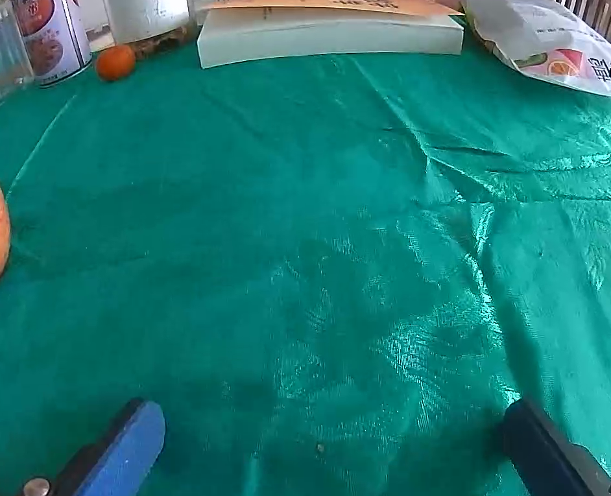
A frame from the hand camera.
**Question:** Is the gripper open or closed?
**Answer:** Open

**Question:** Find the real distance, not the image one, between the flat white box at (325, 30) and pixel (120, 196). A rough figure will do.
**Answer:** ~19 cm

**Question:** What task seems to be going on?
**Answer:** The gripper is open over a bare stretch of the table and holds nothing, so the task isn't clear.

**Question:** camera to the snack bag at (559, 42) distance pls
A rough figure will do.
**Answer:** Estimated at 23 cm.

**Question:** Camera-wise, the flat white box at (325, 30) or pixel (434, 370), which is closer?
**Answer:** pixel (434, 370)

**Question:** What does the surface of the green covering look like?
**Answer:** Shiny and wrinkled, with creases

